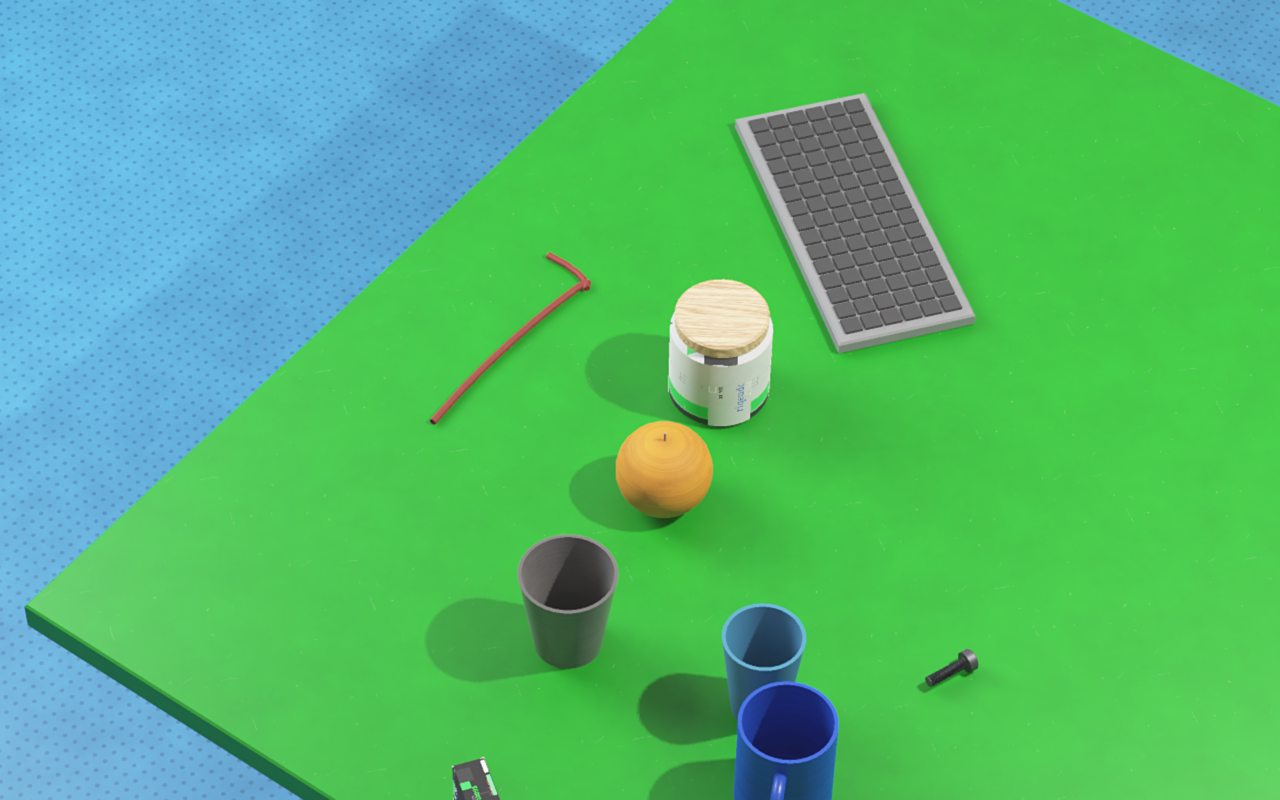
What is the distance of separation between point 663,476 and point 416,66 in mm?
1412

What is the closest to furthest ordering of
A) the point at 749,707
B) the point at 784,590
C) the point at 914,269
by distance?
the point at 749,707, the point at 784,590, the point at 914,269

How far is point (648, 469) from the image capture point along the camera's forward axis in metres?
3.04

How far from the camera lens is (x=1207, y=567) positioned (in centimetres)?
306.3

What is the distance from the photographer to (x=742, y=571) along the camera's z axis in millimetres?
3053

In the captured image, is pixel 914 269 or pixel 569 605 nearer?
pixel 569 605

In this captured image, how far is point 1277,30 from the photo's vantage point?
4.40 metres

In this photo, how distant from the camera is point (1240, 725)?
2.95 m

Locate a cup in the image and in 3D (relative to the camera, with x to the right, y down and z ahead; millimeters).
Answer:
(567, 597), at (-61, 165, 3003)

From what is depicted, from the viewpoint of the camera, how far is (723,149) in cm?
338.8

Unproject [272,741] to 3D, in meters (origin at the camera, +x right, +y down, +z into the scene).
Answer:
(-0.300, 0.279, 2.929)

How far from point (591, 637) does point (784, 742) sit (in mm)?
182

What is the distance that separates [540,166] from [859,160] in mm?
299

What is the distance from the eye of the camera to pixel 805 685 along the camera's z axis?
9.357 feet

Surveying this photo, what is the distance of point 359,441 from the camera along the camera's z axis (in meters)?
3.14

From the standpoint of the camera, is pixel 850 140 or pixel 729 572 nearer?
pixel 729 572

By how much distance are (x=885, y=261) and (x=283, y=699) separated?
2.335 feet

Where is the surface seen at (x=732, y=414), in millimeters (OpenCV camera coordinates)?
(81, 13, 3143)
